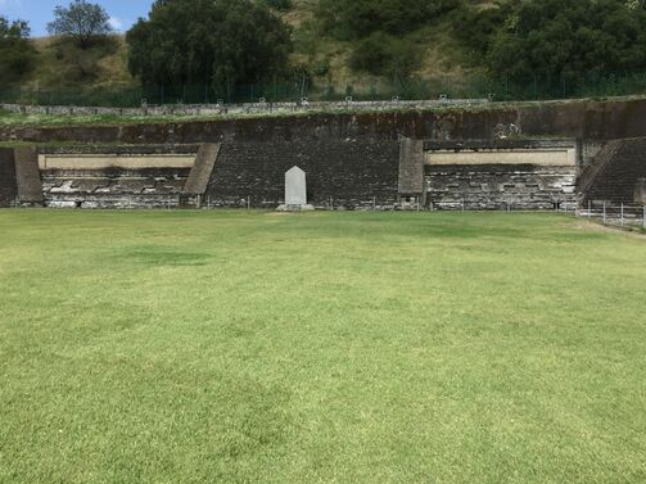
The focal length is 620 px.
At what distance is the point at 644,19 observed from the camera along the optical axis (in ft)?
95.1

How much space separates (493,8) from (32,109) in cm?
2839

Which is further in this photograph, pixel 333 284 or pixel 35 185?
pixel 35 185

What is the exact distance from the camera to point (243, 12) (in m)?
32.4

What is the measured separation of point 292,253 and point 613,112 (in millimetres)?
18081

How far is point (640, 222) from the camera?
14201 millimetres

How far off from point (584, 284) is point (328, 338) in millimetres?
3380

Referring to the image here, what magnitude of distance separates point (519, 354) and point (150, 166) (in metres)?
22.3

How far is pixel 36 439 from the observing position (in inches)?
102

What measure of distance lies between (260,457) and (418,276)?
4.48m

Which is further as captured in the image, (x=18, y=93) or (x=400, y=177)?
(x=18, y=93)

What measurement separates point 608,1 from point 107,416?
3131 centimetres

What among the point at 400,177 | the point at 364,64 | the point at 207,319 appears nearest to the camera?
the point at 207,319

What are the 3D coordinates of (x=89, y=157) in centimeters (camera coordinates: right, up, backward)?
(-933, 338, -2453)

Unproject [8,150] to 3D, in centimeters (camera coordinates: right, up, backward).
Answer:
(-1254, 363, -2445)

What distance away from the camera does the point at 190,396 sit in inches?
124

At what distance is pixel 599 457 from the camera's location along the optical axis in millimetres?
2541

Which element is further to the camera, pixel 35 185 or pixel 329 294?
pixel 35 185

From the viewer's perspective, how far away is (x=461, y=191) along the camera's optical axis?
2145 cm

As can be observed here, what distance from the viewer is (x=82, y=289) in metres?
5.82

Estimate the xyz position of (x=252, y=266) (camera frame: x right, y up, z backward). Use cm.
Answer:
(-85, -30, -747)

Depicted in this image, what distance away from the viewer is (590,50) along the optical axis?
27076mm

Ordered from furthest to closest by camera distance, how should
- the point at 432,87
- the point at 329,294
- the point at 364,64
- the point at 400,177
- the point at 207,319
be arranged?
the point at 364,64 → the point at 432,87 → the point at 400,177 → the point at 329,294 → the point at 207,319
